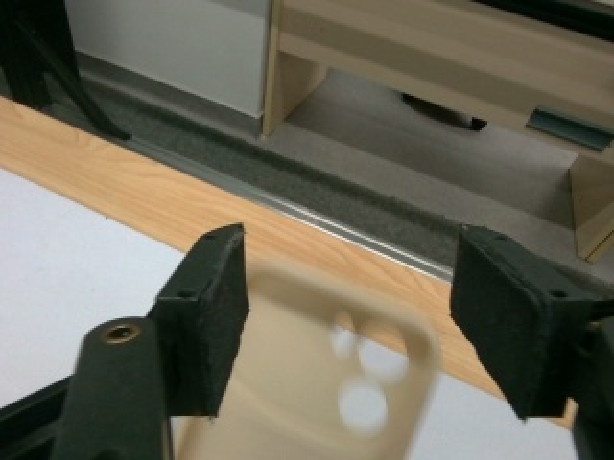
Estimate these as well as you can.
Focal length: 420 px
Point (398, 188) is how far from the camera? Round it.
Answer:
~146 centimeters
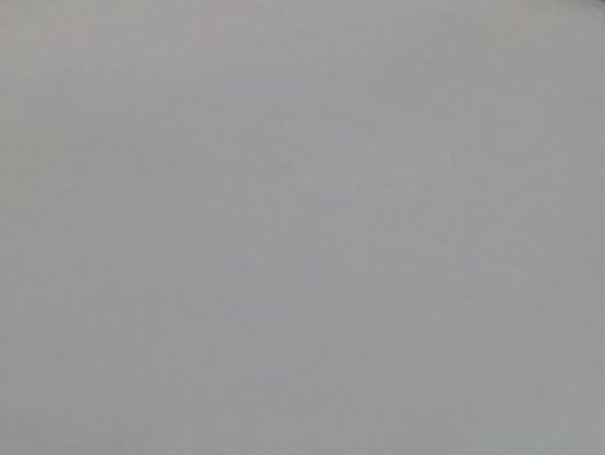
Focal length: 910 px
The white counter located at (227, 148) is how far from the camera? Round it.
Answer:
~34 centimeters
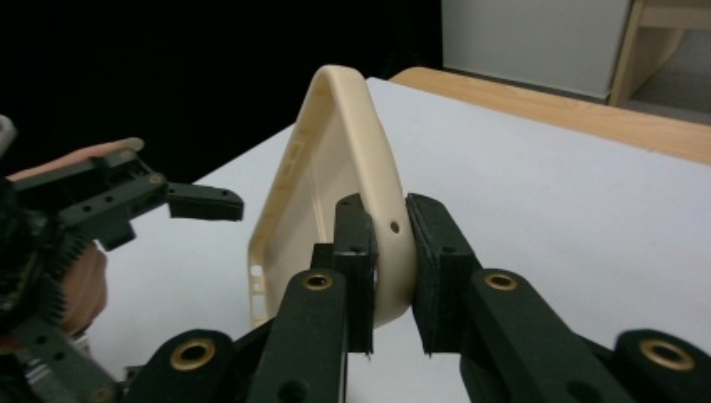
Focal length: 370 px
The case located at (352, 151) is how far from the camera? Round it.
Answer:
~11 centimeters
